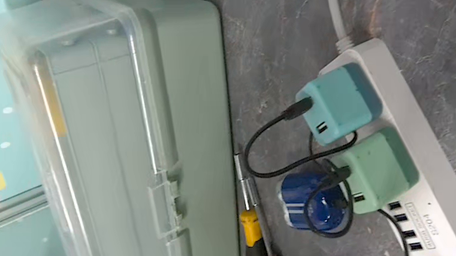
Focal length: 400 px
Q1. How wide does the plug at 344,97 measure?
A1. Maybe 2.0 inches.

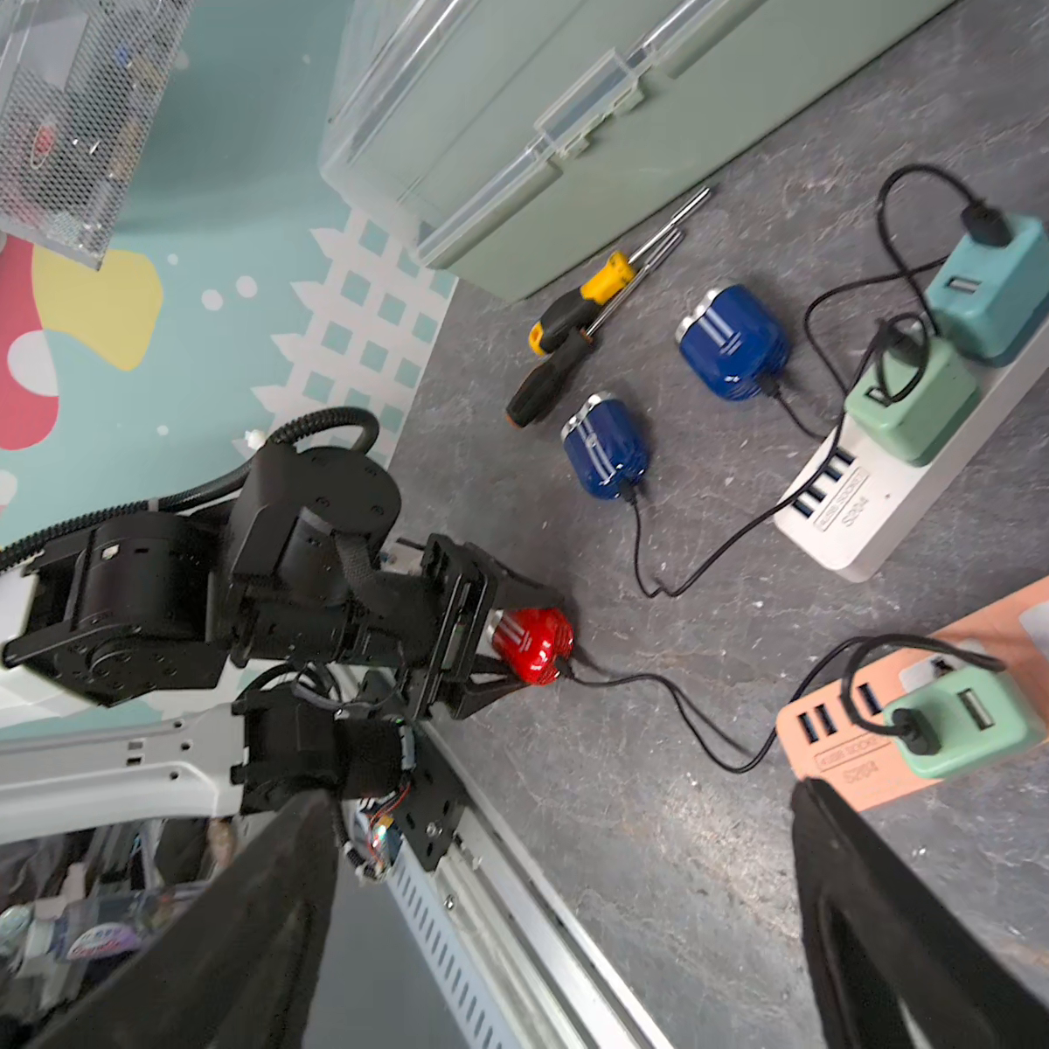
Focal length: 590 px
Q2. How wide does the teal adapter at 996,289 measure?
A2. Maybe 2.0 inches.

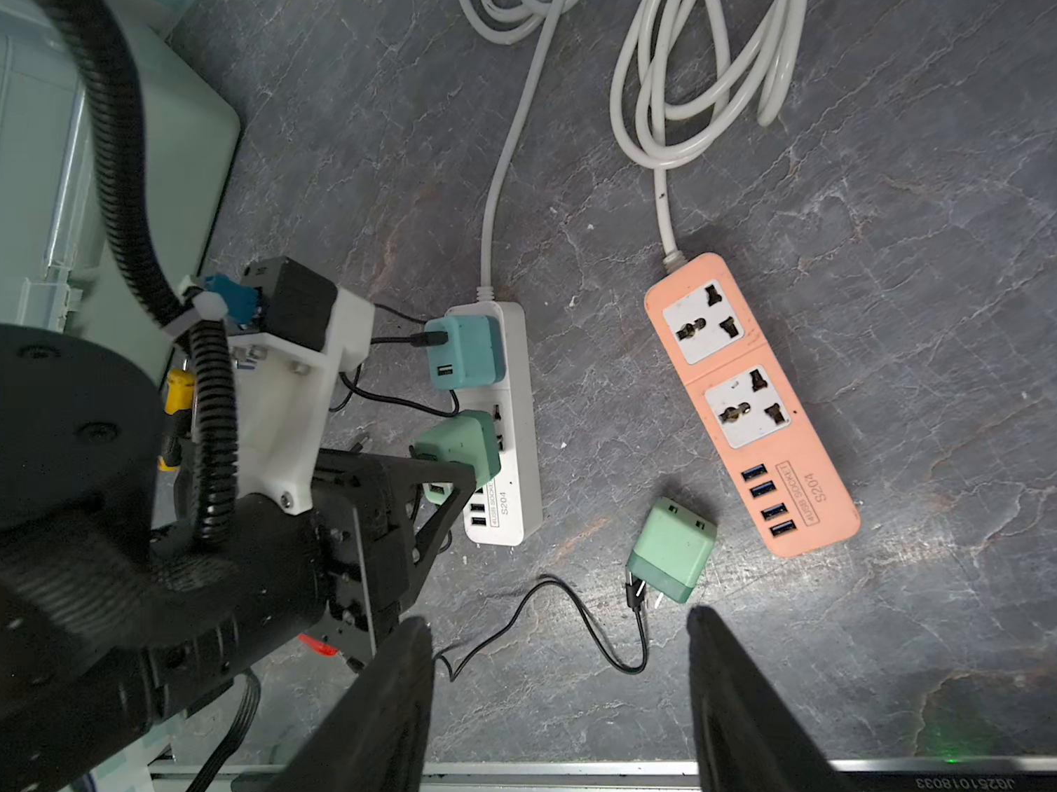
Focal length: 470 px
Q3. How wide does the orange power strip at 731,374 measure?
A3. Maybe 1.9 inches.

